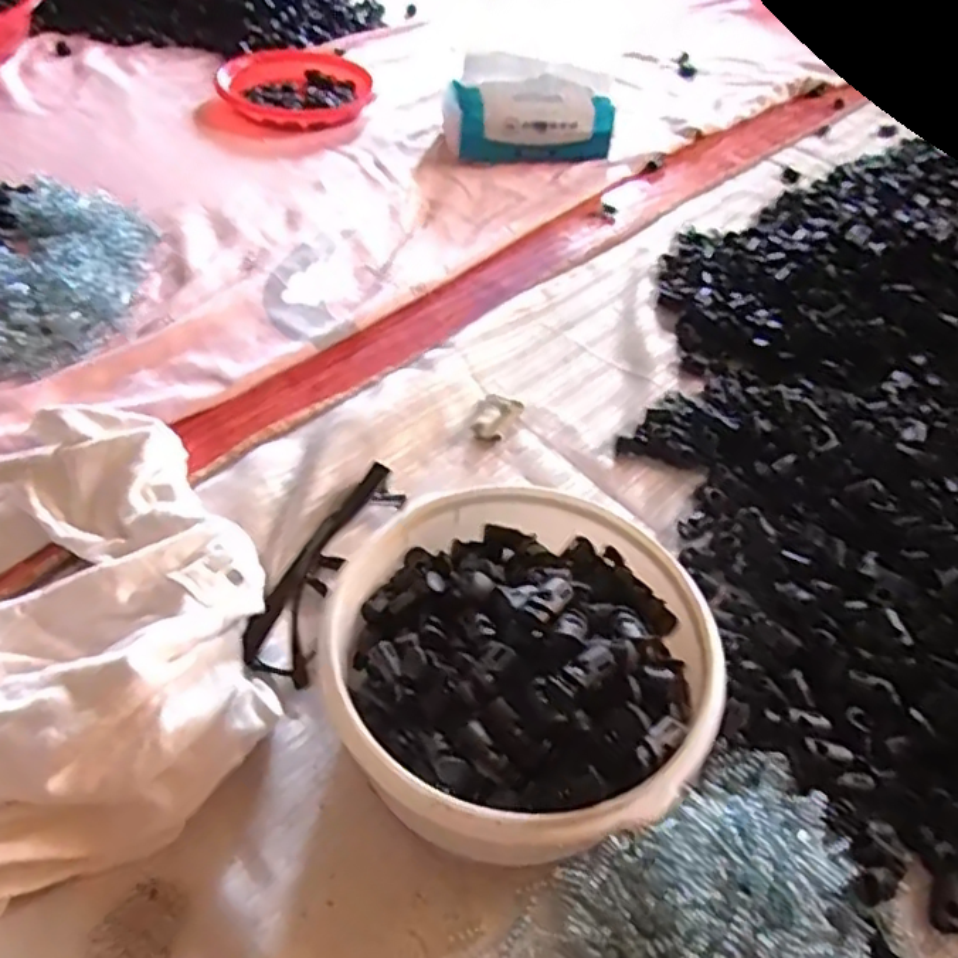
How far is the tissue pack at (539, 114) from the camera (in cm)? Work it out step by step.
Edges: (443, 107), (615, 107)
Real size ≈ 16.9 cm
Size in pixels = 615 - 443 = 172 px
Focal length ≈ 810 px
Depth = focal length × real size / size in pixels = 810 × 16.9 / 172 = 79.6 cm
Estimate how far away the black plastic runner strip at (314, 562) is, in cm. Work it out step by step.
Edges: (380, 462), (267, 674)
Real size ≈ 12.6 cm
Size in pixels = √((380 - 267)² + (674 - 462)²) = 240 px
Depth = focal length × real size / size in pixels = 810 × 12.6 / 240 = 42.5 cm
